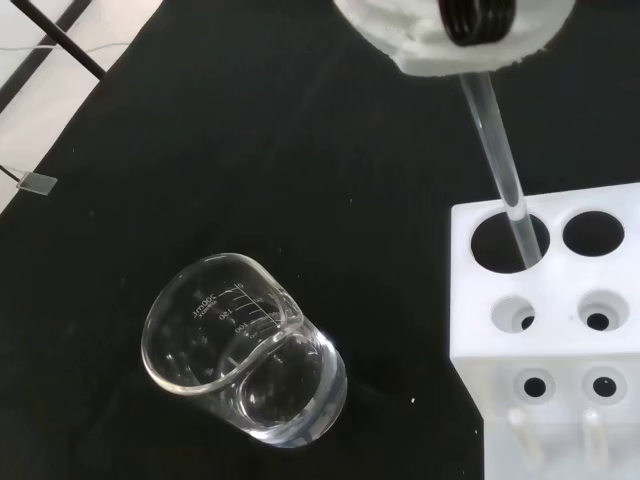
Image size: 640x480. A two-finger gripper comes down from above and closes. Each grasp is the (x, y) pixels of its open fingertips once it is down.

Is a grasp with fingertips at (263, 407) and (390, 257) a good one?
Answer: No

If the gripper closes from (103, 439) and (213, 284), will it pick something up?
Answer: No

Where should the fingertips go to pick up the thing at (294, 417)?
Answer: [[173, 422], [295, 272]]

